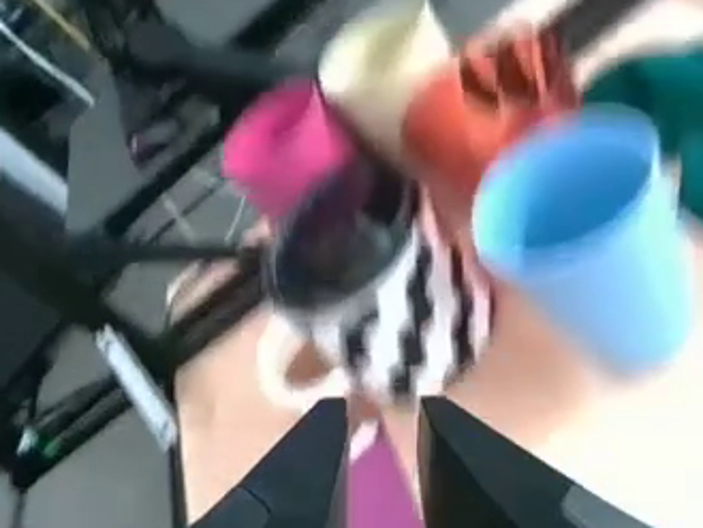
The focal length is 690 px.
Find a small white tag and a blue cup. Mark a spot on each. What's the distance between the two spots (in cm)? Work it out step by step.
Small white tag: pixel (131, 373), depth ≈ 80.1 cm
Blue cup: pixel (550, 231), depth ≈ 32.6 cm
Offset in the image plane ≈ 34.7 cm
Depth offset = 80.1 − 32.6 = 47.5 cm
Distance = √(offset in the image plane² + depth offset²) = √(34.7² + 47.5²) = 58.8 cm
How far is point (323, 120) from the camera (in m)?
0.401
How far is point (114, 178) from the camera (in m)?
1.235
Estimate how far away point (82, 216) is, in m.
1.231
